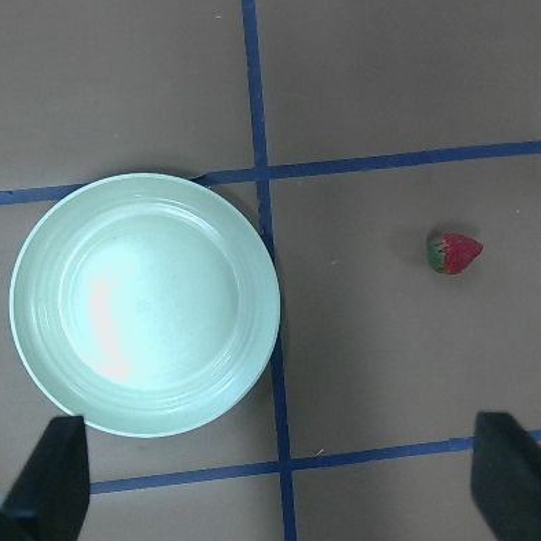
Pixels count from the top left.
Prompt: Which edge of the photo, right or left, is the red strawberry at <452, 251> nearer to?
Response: Right

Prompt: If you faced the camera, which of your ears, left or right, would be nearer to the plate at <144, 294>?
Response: Right

